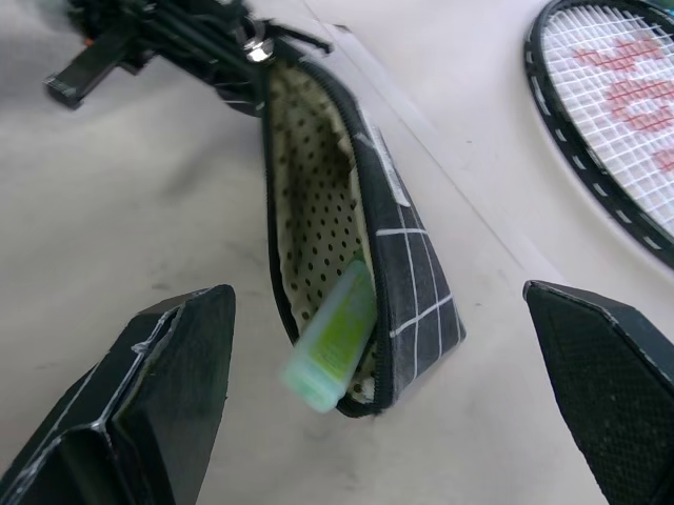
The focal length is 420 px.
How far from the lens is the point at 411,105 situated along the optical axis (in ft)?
1.027

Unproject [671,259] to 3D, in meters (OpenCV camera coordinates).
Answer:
(0.253, 0.004, 0.305)

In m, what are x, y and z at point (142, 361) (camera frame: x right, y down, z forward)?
(-0.029, 0.017, 0.064)

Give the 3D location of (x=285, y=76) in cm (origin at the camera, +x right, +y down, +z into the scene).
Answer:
(-1.9, -7.2, 16.7)

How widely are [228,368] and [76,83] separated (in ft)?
0.474

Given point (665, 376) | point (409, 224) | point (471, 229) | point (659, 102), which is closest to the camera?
point (665, 376)

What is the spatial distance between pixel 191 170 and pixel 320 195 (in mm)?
113

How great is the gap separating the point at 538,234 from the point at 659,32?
0.976 feet

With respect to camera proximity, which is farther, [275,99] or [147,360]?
[275,99]

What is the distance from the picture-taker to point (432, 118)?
0.313 meters

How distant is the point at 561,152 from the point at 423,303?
0.855ft

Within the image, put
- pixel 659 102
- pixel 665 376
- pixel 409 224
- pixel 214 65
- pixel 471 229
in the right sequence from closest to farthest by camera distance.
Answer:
pixel 665 376 → pixel 409 224 → pixel 214 65 → pixel 471 229 → pixel 659 102

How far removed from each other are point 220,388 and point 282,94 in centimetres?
12.4

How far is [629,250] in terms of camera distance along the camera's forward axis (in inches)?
12.25

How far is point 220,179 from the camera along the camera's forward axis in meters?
0.251

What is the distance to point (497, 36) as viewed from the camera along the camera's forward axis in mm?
365

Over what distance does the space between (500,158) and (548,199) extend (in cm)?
4.7

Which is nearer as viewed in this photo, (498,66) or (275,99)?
(275,99)

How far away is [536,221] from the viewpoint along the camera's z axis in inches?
11.85

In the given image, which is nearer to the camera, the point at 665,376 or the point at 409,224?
the point at 665,376

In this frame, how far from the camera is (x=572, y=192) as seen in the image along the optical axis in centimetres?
32.0

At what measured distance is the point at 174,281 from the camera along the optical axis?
0.736 ft

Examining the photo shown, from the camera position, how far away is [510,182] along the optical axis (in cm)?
30.8
